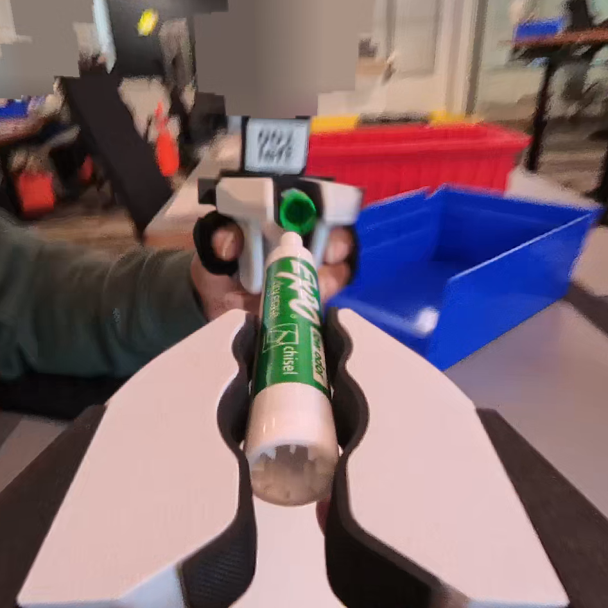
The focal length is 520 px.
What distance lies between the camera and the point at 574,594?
0.06 m

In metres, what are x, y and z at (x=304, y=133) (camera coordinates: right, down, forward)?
(0.000, -0.109, 0.353)

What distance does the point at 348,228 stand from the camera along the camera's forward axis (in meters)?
0.28

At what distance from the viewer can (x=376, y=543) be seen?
0.07m

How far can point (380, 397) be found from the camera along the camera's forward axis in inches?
3.76

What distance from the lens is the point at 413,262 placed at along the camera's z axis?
72.8 cm

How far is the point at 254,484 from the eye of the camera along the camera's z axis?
0.302 ft

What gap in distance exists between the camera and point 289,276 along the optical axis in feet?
0.49

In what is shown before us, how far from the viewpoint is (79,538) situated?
0.220ft

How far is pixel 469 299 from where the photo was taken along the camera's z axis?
45.7 centimetres
